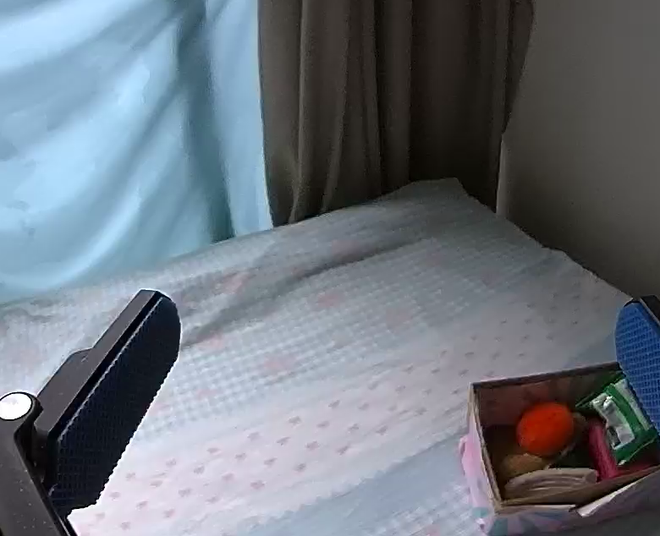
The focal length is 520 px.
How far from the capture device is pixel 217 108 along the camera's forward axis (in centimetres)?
111.1

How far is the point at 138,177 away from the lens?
1.113 meters

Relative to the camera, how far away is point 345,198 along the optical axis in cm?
113.2

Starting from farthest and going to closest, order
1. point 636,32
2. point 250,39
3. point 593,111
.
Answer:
point 250,39 > point 593,111 > point 636,32

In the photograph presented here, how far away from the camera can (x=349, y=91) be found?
0.988m

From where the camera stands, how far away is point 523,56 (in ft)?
3.183

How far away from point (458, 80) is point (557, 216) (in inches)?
14.73

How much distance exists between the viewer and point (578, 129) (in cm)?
90.9

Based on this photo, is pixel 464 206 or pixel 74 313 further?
pixel 464 206

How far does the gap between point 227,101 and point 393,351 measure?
646 mm

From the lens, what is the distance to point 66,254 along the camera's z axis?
112.5cm

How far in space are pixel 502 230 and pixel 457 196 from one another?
0.438ft

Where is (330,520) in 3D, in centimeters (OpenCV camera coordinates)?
(-0.9, 31.8, 60.0)

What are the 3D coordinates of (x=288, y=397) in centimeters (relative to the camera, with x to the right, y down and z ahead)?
(-6.5, 19.3, 76.0)

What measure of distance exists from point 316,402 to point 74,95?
2.519ft

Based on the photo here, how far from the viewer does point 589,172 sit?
92.6 centimetres

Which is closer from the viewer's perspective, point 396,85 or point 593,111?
point 593,111

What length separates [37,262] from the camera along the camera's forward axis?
3.623 feet

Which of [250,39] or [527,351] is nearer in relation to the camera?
[527,351]

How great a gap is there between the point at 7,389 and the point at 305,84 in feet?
2.476

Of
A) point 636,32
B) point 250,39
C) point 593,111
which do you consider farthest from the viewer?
point 250,39

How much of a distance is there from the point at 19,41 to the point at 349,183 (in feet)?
2.537

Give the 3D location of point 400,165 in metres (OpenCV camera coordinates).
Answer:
(0.159, -0.232, 1.162)
